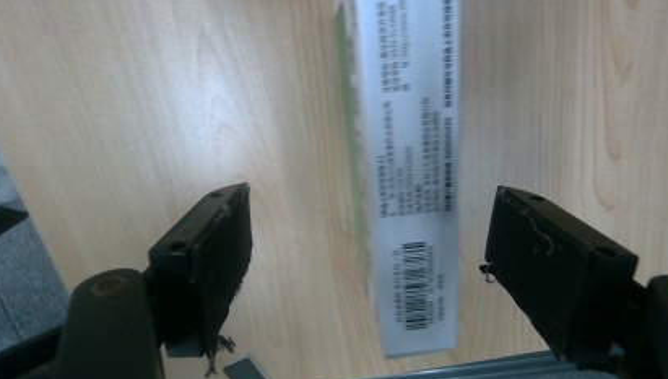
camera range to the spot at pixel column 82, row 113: 19.0 centimetres
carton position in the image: column 408, row 174
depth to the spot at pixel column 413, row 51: 9.9 centimetres
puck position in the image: not visible
